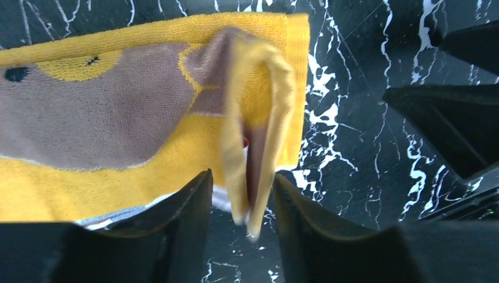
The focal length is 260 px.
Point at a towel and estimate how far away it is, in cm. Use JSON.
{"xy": [136, 103], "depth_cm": 15.3}
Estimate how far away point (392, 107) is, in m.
0.191
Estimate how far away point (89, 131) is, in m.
0.155
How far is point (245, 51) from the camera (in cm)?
14.5
